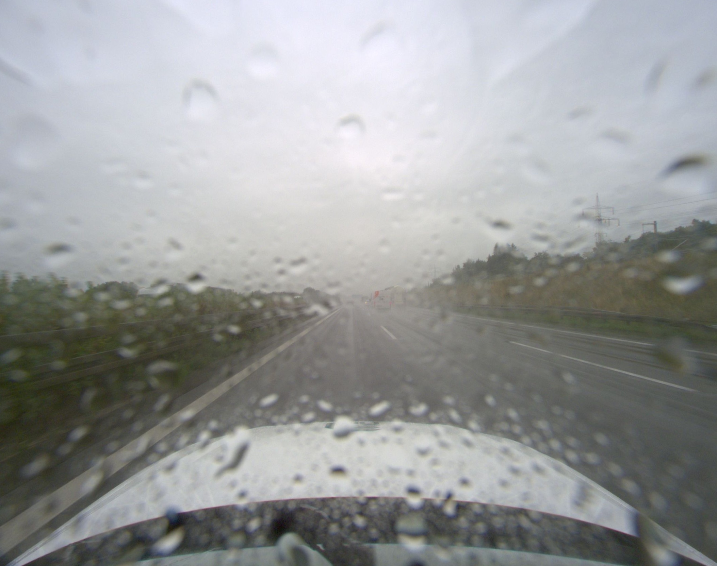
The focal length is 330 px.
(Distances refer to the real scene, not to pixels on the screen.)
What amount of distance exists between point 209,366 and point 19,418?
429cm

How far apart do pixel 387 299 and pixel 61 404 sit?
32.9m

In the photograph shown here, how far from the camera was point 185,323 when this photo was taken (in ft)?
27.4

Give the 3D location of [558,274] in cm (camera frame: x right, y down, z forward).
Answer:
(1948, -73, 3327)

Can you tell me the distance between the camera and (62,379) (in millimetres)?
4347

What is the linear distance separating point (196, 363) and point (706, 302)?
71.2ft

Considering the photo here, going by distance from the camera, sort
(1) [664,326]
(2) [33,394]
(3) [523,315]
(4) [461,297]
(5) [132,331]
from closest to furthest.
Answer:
(2) [33,394] < (5) [132,331] < (1) [664,326] < (3) [523,315] < (4) [461,297]

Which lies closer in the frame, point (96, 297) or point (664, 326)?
point (96, 297)

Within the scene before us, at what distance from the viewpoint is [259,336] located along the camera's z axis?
1253cm

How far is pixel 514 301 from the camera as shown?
116 feet

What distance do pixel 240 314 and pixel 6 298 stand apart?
26.4 ft

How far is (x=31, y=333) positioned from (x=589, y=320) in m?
21.6

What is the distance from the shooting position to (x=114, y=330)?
222 inches

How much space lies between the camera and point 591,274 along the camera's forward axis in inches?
1134

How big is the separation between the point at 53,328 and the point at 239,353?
5234 millimetres

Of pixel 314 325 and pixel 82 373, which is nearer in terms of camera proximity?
pixel 82 373

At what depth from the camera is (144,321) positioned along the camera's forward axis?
6.83 meters

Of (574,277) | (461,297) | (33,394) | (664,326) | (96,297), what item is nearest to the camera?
(33,394)

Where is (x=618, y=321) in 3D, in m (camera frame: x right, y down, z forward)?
(12.57, 1.89, 16.48)

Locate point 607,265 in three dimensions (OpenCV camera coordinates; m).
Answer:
(20.73, -1.40, 28.57)

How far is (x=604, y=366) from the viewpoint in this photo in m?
7.11

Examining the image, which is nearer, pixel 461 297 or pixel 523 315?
pixel 523 315

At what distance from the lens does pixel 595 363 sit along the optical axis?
741 cm
